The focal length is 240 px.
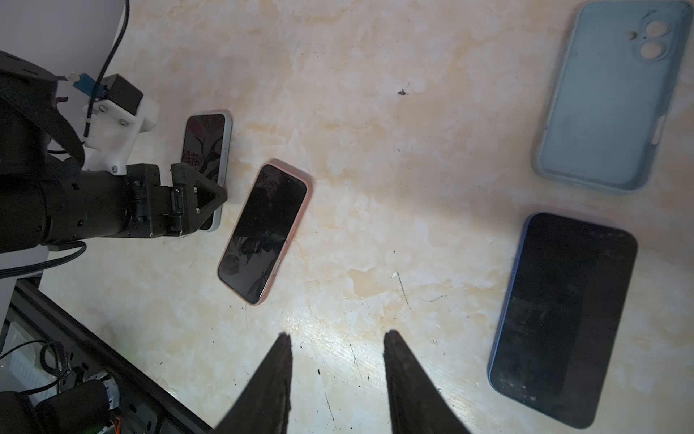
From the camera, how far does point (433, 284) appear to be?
0.232m

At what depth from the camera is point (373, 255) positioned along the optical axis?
25.3 centimetres

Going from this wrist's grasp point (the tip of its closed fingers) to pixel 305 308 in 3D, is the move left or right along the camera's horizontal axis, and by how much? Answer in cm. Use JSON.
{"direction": "left", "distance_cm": 3.4}

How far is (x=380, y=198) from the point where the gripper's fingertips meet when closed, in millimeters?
179

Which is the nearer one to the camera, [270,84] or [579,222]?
[579,222]

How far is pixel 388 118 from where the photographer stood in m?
0.265

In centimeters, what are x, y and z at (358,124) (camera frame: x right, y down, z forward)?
(2.5, -8.6, 27.4)

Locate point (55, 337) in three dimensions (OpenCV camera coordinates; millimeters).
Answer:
(-458, 201, 395)

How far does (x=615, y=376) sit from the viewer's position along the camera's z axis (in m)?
0.188

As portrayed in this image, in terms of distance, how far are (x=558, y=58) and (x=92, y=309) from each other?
2.176 feet

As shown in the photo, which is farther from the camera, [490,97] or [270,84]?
[270,84]

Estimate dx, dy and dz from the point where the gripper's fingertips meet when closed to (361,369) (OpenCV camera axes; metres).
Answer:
(0.026, 0.103, 0.149)

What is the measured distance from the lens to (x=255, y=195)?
29.4 cm

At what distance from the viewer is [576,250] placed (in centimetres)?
19.6

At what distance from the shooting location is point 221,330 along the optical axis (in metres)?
0.300

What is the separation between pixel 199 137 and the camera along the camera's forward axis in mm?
333

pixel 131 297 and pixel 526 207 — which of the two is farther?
pixel 131 297

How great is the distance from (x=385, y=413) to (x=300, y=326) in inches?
4.44

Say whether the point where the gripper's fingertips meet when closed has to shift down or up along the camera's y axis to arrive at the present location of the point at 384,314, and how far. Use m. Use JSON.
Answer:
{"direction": "down", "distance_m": 0.051}

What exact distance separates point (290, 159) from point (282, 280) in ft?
0.443

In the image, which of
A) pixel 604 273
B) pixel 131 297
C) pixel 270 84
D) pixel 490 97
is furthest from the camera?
pixel 131 297

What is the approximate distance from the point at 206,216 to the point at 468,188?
27.4 cm

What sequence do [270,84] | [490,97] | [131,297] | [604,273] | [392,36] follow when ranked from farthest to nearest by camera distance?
1. [131,297]
2. [270,84]
3. [392,36]
4. [490,97]
5. [604,273]

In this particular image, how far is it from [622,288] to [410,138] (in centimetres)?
20.1

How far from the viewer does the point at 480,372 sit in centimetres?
21.4

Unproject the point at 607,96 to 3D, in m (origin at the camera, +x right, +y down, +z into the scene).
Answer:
(0.230, -0.087, 0.206)

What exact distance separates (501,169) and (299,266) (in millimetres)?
224
